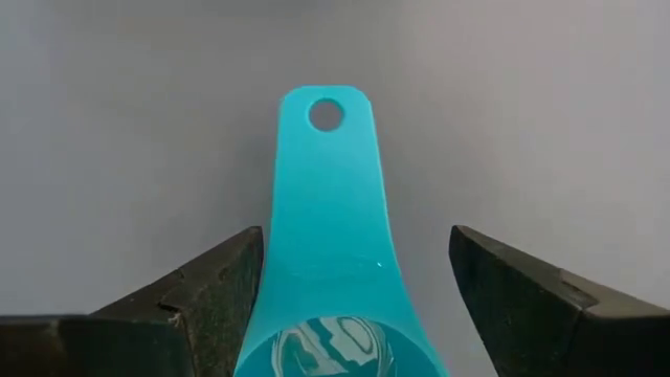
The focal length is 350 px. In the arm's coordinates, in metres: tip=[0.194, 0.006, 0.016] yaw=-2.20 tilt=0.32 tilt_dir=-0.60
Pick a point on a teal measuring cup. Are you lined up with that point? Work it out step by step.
Teal measuring cup: at (336, 325)
Where the gripper would land: (364, 247)
Error right in the picture ≈ -0.009 m
Error up in the picture ≈ -0.024 m
Picture right, in the arm's axes = (cos(yaw), sin(yaw)) = (cos(-2.20), sin(-2.20)) = (-0.589, -0.808)
Picture up, in the arm's axes = (-sin(yaw), cos(yaw)) = (0.808, -0.589)
Move = error right × picture right + error up × picture up = -0.009 × (-0.589, -0.808) + (-0.024) × (0.808, -0.589) = (-0.014, 0.021) m
Target = tip + move = (0.194, 0.006) + (-0.014, 0.021) = (0.180, 0.027) m
Distance to move = √((-0.014)² + 0.021²) = 0.025 m
Lined up (within 0.02 m)? 0.025 ≥ 0.02, so no
